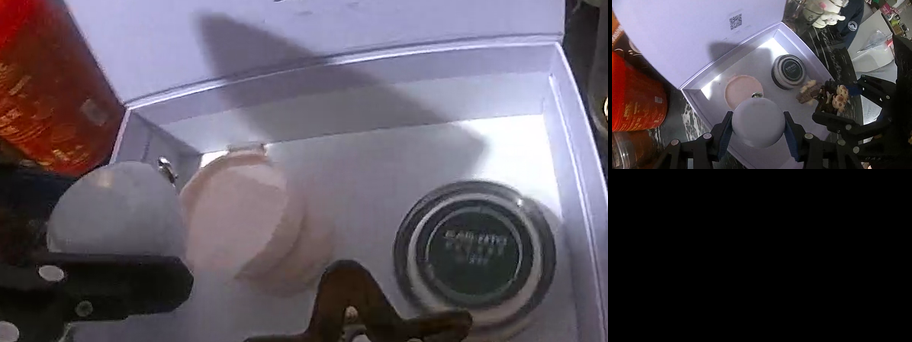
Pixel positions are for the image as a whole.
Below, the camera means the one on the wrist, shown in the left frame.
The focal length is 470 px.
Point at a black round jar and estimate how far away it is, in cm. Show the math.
Location: (473, 249)
Edges: (399, 225), (551, 282)
Span in pixels = √((551 - 399)² + (282 - 225)²) = 162 px
Real span ≈ 6.2 cm
Distance = focal length · real span / span in pixels = 470 · 6.2 / 162 = 18.0 cm
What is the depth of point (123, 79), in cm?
19.8
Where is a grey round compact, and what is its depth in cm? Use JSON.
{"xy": [114, 213], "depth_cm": 12.3}
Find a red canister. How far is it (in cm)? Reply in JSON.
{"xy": [4, 73], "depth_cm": 18.5}
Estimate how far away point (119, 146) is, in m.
0.207
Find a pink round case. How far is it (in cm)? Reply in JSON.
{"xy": [249, 227], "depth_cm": 18.4}
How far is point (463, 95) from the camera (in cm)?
20.8
